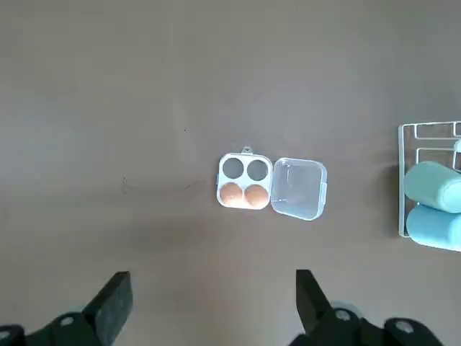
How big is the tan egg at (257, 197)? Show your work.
Physical size ≈ 4.7 cm
Endpoints: (249, 186), (265, 206)
Size in the image = √((265 - 249)² + (206 - 186)²) = 26 px
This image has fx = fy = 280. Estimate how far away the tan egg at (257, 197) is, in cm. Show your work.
Distance from the camera = focal length · physical size / size in the image = 280 · 4.7 / 26 = 50.6 cm
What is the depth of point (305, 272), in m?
0.128
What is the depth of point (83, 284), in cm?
57.8
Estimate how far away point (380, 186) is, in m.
0.567
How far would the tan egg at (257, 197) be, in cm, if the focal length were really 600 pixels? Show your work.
Distance from the camera = focal length · physical size / size in the image = 600 · 4.7 / 26 = 108.5 cm
